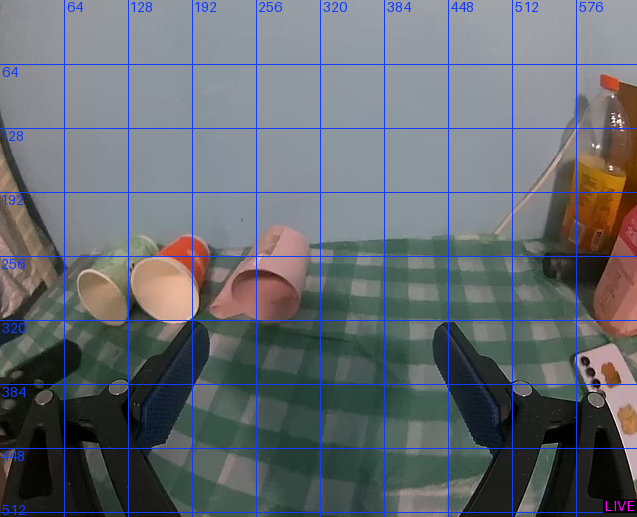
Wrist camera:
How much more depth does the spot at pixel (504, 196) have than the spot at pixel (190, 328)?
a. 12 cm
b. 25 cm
b. 25 cm
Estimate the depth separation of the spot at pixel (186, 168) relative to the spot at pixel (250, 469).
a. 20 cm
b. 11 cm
a. 20 cm
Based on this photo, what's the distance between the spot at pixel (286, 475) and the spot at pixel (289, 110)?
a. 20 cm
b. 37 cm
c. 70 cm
b. 37 cm
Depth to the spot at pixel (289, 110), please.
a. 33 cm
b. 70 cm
a. 33 cm
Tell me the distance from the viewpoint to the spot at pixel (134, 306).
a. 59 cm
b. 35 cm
b. 35 cm
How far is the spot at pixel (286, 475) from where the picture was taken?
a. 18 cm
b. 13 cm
a. 18 cm
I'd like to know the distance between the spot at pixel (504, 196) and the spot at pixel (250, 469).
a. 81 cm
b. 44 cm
b. 44 cm
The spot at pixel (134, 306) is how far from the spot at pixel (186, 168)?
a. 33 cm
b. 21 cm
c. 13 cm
b. 21 cm
